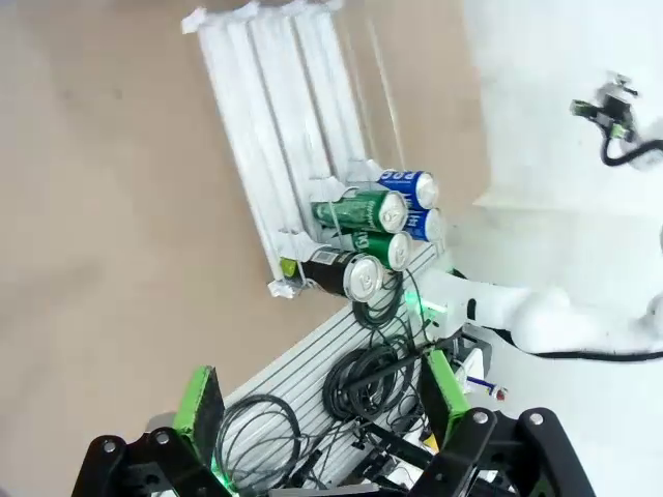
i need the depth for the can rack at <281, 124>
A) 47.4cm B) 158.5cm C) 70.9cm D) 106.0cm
A
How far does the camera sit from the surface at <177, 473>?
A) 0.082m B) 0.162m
A
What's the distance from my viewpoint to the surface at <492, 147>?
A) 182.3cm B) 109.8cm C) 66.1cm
A
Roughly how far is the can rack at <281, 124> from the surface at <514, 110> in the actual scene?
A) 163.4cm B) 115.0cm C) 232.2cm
A
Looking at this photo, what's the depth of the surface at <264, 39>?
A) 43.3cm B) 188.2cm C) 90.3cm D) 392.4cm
A
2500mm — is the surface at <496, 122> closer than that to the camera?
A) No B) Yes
B
